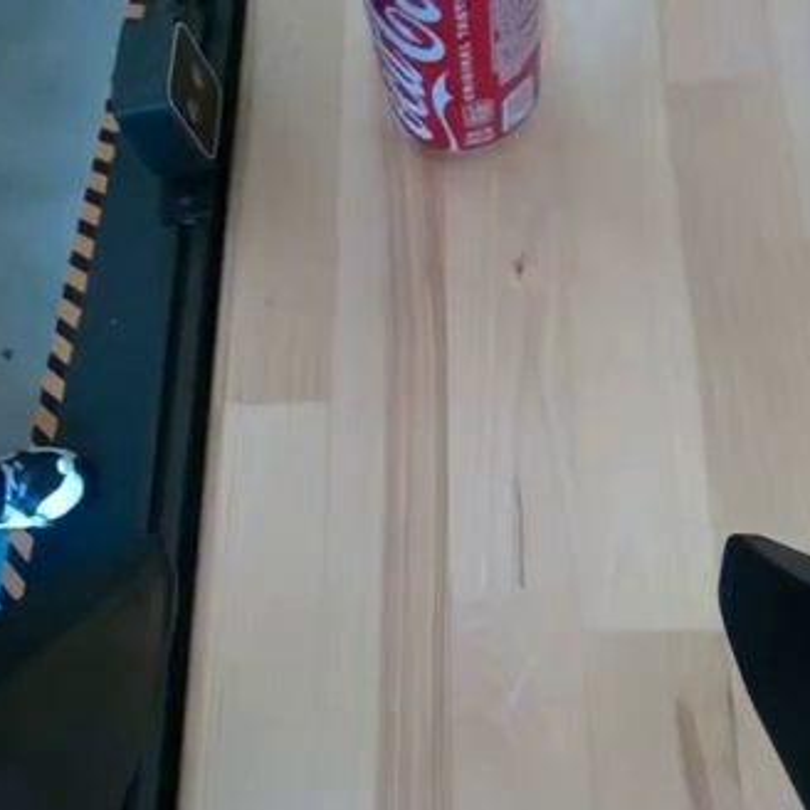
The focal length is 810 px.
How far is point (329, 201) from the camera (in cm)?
35.2
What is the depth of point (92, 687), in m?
0.078
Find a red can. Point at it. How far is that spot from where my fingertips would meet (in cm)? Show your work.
Where the fingertips would meet: at (461, 584), depth ≈ 10.9 cm
Red can: at (458, 45), depth ≈ 29.2 cm
Forward = object depth − fingertip depth = 29.2 − 10.9 = 18.3 cm
Right of the fingertips ≈ 1.7 cm
Down from the fingertips ≈ -16.4 cm
Distance = √(forward² + right² + down²) = √(18.3² + 1.7² + (-16.4)²) = 24.6 cm
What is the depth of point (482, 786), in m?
0.272
